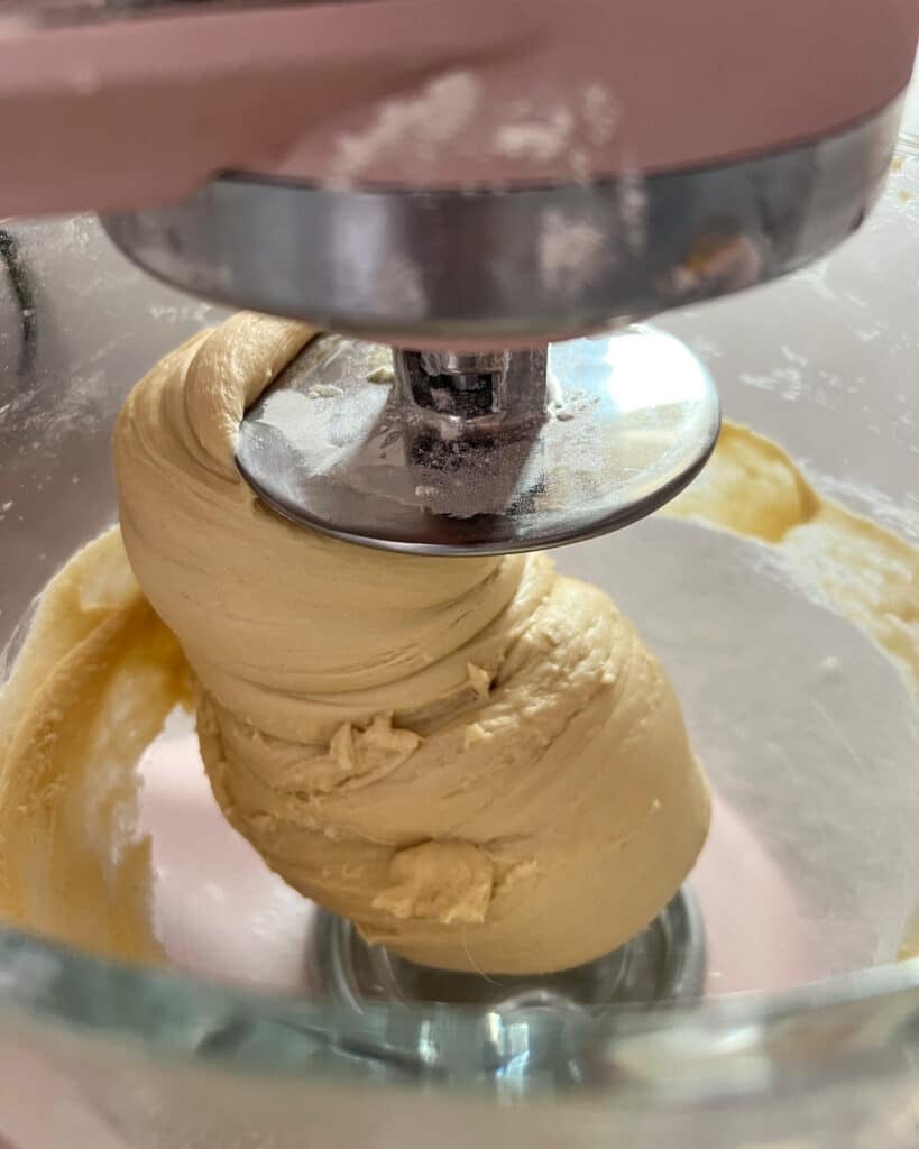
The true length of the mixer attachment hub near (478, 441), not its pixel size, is 8.2 centimetres.
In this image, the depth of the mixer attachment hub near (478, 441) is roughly 29.8 centimetres.
